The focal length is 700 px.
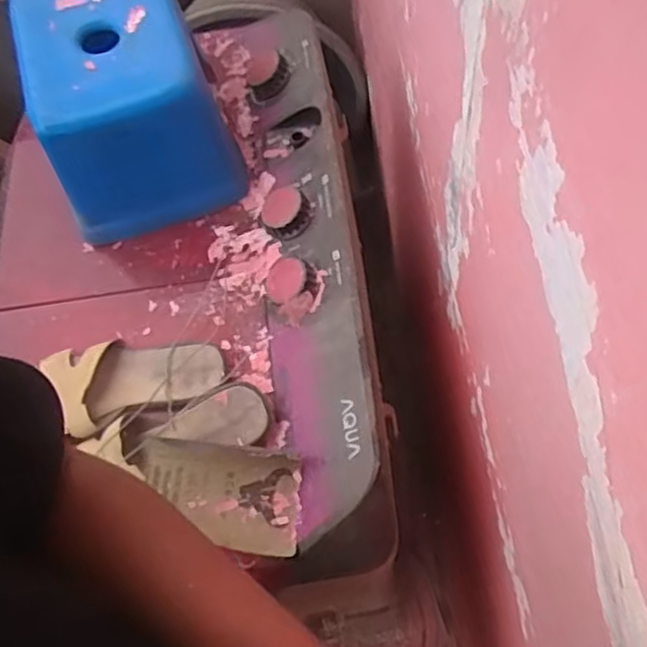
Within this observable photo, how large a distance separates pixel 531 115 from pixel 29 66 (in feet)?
1.959

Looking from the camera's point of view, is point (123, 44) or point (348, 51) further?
point (348, 51)

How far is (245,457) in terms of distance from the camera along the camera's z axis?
66.3 cm

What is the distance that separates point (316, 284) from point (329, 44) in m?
1.247

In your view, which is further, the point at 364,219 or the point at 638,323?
the point at 364,219

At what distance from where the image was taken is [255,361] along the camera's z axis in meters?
0.754

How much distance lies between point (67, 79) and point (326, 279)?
13.94 inches

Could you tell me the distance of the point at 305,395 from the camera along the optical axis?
70.8cm

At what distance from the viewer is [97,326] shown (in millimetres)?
789

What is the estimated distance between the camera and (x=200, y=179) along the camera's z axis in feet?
2.748

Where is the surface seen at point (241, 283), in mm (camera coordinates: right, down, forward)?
(-92, -45, 797)

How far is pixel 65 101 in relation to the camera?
0.741 meters

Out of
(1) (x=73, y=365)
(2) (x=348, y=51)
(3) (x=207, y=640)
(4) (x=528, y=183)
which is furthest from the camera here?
(2) (x=348, y=51)

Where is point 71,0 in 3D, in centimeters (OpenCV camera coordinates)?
(-28.8, -37.0, 82.1)

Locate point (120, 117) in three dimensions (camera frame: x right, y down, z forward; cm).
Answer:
(-20.9, -21.2, 73.6)

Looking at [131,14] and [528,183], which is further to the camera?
[131,14]

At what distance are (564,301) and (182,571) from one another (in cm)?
26.0

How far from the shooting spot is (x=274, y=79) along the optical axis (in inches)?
35.16

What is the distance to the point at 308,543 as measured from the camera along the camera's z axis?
644 millimetres

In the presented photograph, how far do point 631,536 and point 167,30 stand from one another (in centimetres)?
68.1

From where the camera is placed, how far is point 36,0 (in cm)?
82.2

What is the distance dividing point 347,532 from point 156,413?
22.8cm

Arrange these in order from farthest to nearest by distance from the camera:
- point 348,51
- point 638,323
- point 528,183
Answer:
point 348,51 → point 528,183 → point 638,323
